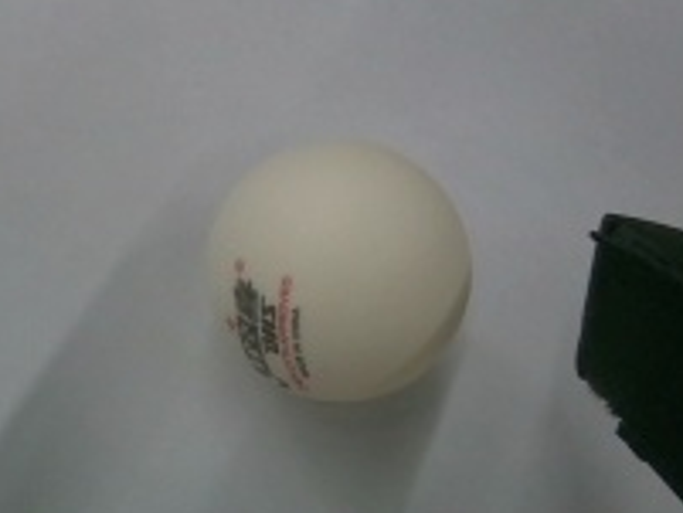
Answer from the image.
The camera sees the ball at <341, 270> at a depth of 10.0 centimetres.
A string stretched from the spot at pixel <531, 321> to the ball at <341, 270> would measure 5.8 centimetres.
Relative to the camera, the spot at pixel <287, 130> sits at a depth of 15.9 centimetres.
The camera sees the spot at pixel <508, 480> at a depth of 12.7 centimetres.
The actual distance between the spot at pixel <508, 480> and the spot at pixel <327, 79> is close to 9.3 centimetres.
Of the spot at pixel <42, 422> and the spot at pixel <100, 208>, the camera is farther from the spot at pixel <100, 208>.
